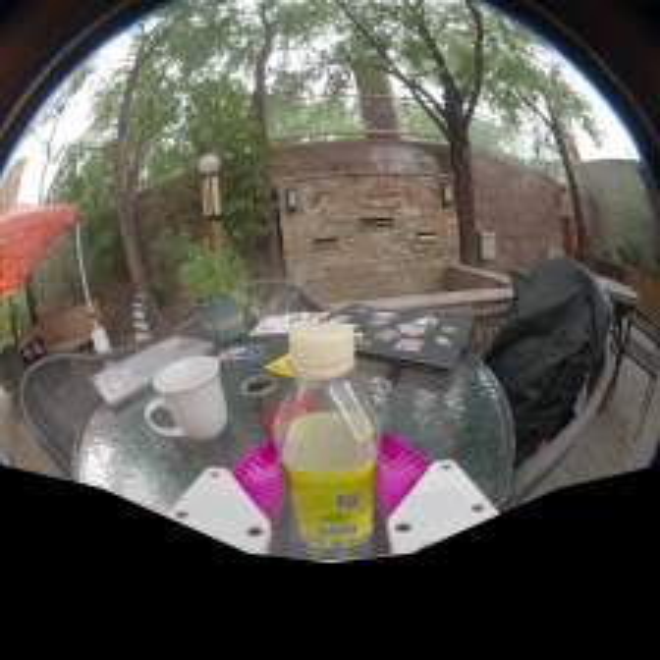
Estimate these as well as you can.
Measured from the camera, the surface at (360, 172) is 3.2 m away.
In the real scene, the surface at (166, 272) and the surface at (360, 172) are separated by 3.1 m, point to point.
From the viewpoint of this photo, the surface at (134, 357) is 0.5 m away.
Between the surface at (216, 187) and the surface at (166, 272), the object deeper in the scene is the surface at (166, 272).
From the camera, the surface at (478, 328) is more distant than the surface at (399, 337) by 0.2 m.
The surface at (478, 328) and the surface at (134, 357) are 1.0 m apart.
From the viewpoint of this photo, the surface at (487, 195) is 3.4 m away.
